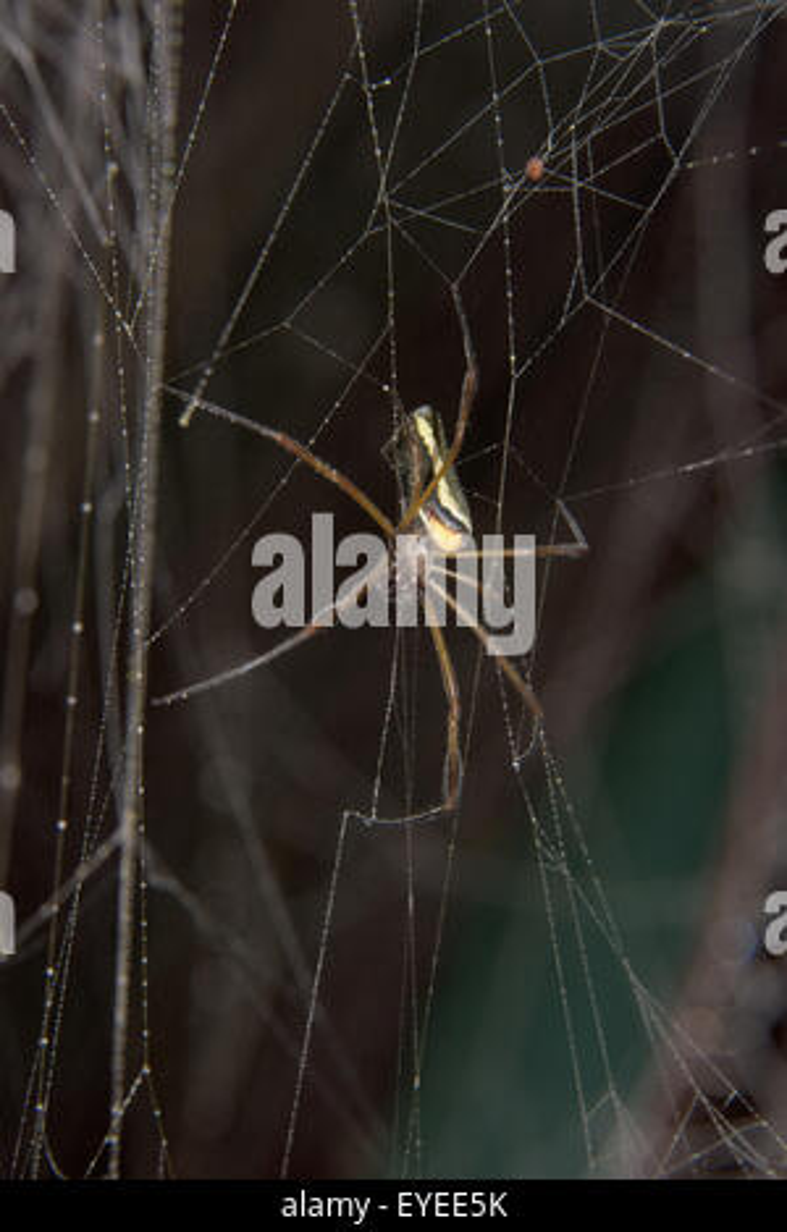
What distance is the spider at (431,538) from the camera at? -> I'd estimate 16.7 cm.
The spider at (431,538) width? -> Close to 4.2 cm.
